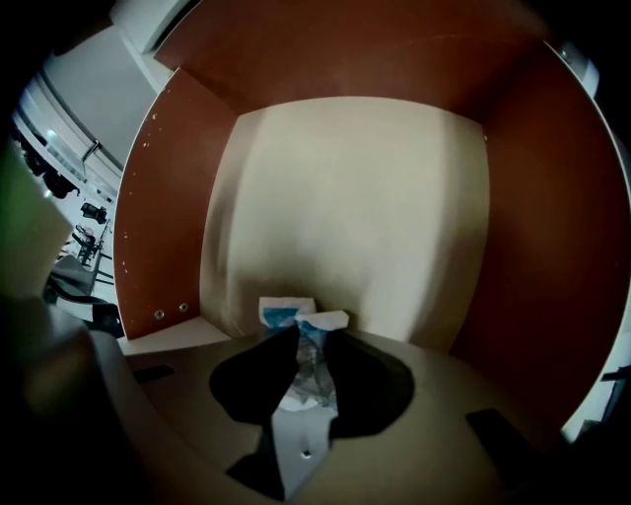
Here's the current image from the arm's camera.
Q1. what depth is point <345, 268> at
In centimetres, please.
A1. 11.4 cm

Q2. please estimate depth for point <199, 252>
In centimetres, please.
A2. 15.7 cm

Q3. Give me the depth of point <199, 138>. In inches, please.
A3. 4.3 in

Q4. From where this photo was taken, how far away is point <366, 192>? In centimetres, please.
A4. 10.6 cm

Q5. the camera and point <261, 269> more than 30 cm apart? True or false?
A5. false

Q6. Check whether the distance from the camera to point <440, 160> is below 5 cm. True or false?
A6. false

